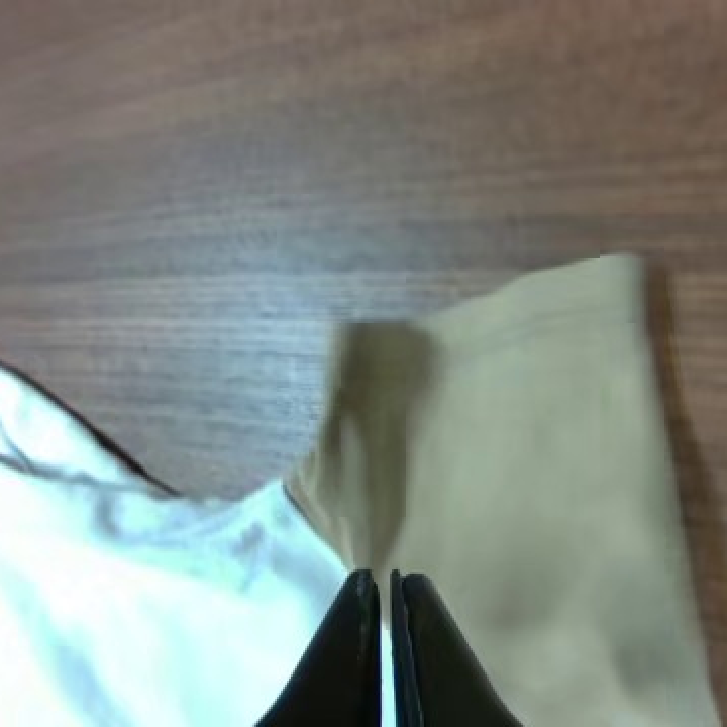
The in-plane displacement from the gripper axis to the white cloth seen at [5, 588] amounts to 128 mm left and 83 mm down.
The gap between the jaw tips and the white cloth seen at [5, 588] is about 176 mm.
